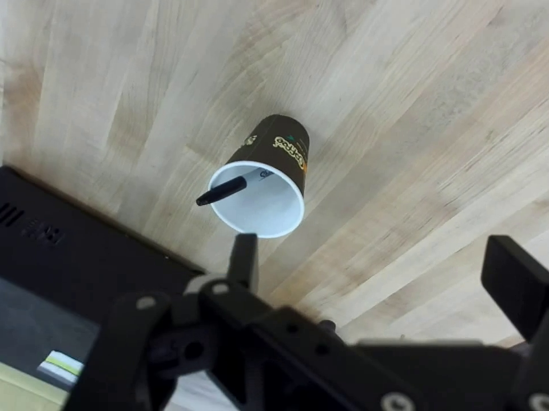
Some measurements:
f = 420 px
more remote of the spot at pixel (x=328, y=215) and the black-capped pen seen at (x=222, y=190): The spot at pixel (x=328, y=215).
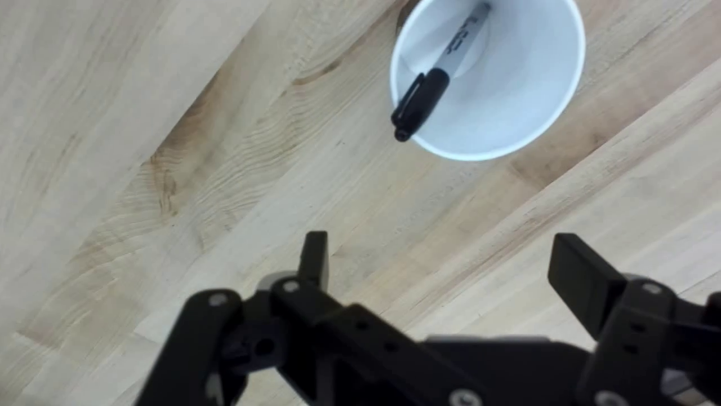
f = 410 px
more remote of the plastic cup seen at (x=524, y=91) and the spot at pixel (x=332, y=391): The plastic cup seen at (x=524, y=91).
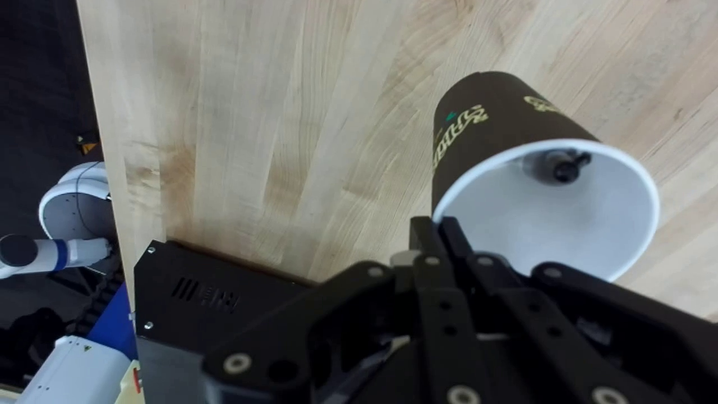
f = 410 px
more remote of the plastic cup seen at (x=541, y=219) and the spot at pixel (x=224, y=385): The plastic cup seen at (x=541, y=219).
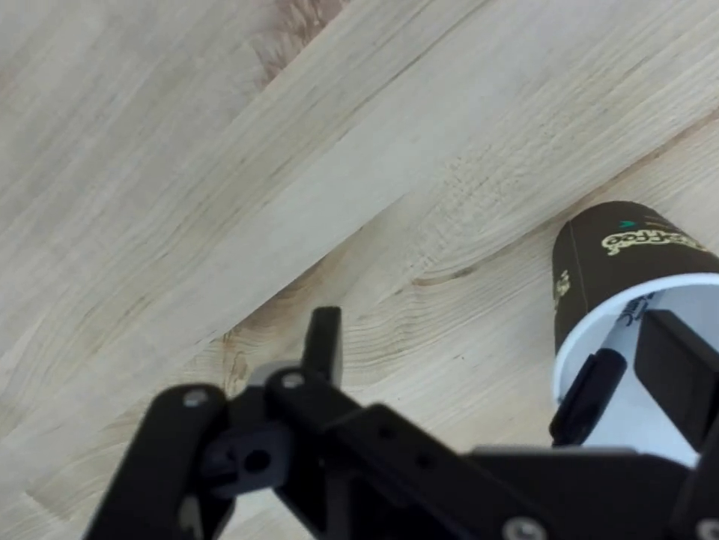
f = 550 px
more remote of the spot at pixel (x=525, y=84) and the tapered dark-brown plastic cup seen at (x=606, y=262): The spot at pixel (x=525, y=84).
